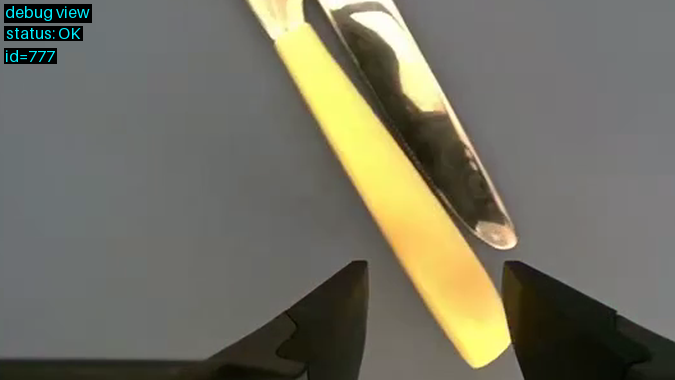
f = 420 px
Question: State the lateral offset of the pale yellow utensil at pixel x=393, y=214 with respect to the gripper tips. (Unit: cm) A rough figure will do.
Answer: Left by 1 cm.

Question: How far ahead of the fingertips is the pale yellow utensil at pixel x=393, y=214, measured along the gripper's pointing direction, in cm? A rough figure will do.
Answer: 1 cm.

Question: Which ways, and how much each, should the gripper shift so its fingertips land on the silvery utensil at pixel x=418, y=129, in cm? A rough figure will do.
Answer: Left by 0 cm; up by 4 cm; forward by 2 cm.

